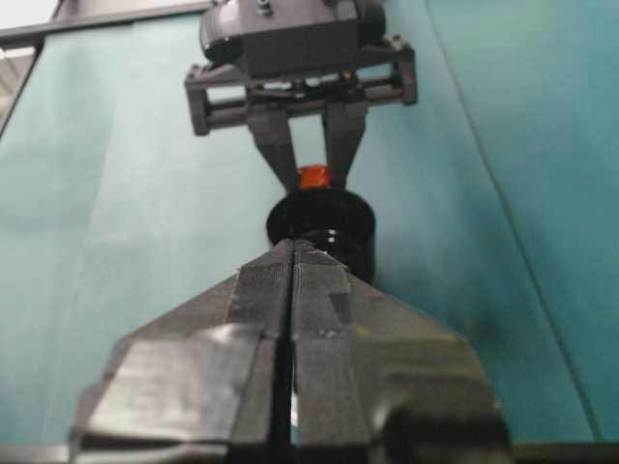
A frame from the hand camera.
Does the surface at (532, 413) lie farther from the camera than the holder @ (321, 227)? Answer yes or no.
No.
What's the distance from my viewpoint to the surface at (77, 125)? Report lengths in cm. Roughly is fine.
Roughly 62 cm.
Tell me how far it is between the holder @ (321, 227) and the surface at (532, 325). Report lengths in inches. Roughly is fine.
About 6 in.
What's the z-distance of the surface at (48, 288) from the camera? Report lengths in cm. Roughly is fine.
It's 47 cm away.
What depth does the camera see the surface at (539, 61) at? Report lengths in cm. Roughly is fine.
Looks like 62 cm.
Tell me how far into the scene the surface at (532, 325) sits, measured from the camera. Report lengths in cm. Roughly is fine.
Roughly 40 cm.
